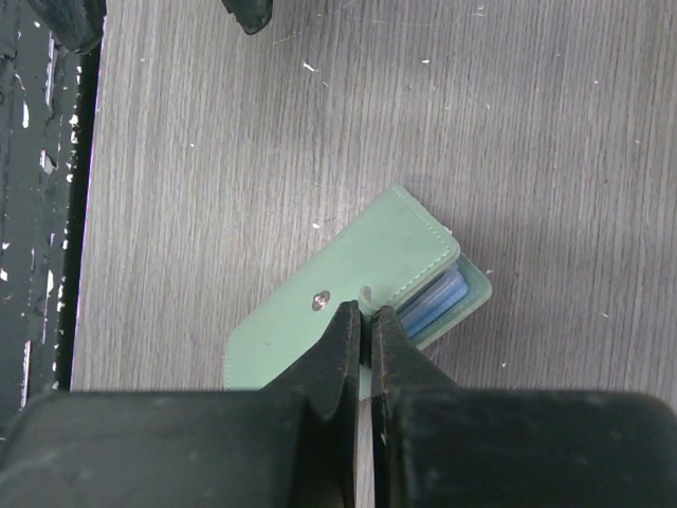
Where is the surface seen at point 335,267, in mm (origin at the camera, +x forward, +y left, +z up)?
(189, 1, -5)

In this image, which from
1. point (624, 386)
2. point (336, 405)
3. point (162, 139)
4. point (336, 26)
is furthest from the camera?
point (162, 139)

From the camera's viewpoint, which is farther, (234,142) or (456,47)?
(234,142)

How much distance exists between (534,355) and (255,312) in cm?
13.4

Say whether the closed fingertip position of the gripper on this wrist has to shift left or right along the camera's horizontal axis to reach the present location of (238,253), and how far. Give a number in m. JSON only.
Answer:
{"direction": "left", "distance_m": 0.059}

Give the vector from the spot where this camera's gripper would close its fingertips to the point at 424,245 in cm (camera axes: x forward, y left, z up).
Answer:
(0.6, -2.1, 2.3)

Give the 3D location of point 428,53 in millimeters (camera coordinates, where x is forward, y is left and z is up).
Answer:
(215, -43, 95)

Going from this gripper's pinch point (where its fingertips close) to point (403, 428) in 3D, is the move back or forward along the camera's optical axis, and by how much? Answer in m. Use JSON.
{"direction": "back", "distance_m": 0.114}

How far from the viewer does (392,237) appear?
6.77 inches

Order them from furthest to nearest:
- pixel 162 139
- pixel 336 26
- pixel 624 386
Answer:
pixel 162 139
pixel 336 26
pixel 624 386

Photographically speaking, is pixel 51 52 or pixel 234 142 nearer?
pixel 234 142

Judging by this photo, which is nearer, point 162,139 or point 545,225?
point 545,225

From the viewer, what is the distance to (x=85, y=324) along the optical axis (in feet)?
0.844

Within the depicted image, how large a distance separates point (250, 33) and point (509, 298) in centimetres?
16.0

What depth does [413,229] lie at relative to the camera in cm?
16.5

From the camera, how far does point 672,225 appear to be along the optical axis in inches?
7.59

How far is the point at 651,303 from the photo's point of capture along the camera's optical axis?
195 millimetres

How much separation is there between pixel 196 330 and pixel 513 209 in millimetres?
170

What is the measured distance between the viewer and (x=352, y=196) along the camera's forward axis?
22.4 centimetres

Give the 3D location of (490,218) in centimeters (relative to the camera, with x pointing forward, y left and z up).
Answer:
(21.0, -7.1, 1.7)

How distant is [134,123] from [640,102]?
0.248 meters

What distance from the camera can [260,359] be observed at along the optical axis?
188 mm

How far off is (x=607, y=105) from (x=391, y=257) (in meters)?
0.128

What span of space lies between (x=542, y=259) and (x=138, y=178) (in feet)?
0.684

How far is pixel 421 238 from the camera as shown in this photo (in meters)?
0.158

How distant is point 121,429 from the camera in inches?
1.30

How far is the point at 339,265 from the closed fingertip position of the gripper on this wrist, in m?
0.043
